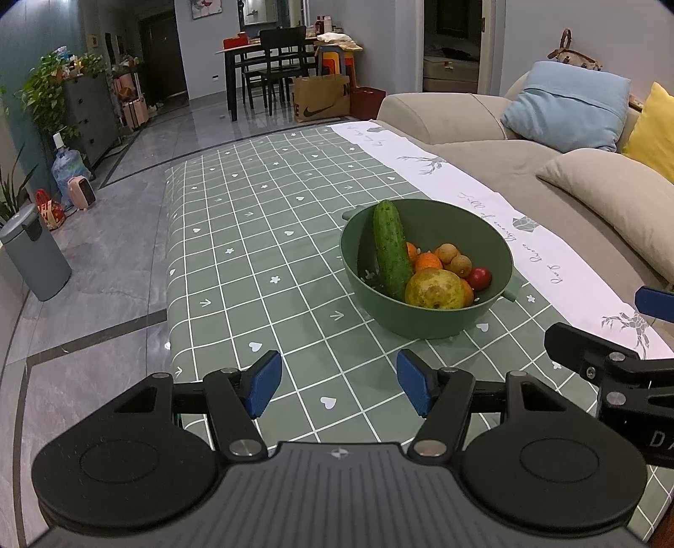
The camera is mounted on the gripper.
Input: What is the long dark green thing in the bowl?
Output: It looks like a cucumber.
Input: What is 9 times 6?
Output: 54
Input: depth of the point at x=236, y=270
Reply in plain English.
Output: Seen from the camera, the point at x=236, y=270 lies at a depth of 0.430 m.
Input: What's the range from the camera to the surface at x=501, y=168? Reply in plain English.
Output: The surface at x=501, y=168 has a depth from the camera of 0.659 m.
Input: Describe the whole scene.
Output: A black gripper with blue fingertips is in front of a long table covered with a green and white checked cloth, on which a green bowl of produce sits. A beige sofa with cushions is on the right, and plants and a grey bin are on the left. A dark dining table and chairs stand in the background on a grey tiled floor.
Input: What's the spatial distance between the surface at x=456, y=209 and the point at x=236, y=270? Reply in plain English.
Output: Taking depth into account, the surface at x=456, y=209 and the point at x=236, y=270 are 0.311 m apart.
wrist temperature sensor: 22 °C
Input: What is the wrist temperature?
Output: The wrist temperature is 22 °C.
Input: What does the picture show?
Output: A robot gripper faces a table with a green bowl of fruit and vegetables in a living room.
